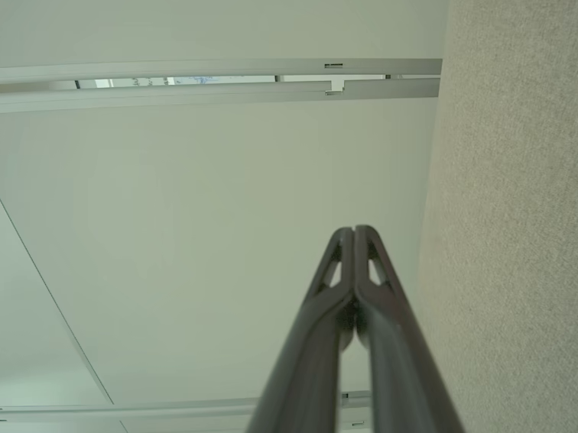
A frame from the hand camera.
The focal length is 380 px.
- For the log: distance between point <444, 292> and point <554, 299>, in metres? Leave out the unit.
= 0.210
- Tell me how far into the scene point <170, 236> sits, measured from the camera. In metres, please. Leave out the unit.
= 0.917
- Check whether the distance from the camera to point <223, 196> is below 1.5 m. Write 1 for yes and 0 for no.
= 1
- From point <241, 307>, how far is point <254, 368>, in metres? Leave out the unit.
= 0.244
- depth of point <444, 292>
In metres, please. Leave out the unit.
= 0.409
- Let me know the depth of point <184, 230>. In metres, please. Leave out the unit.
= 0.907
